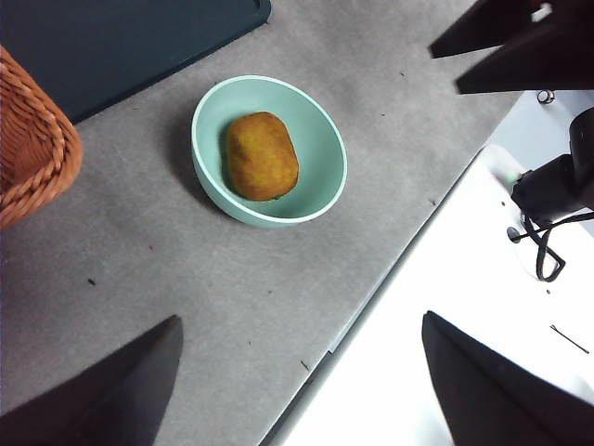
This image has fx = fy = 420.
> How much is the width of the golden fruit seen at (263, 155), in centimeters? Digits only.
5.2
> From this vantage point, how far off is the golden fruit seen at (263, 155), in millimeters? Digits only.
313
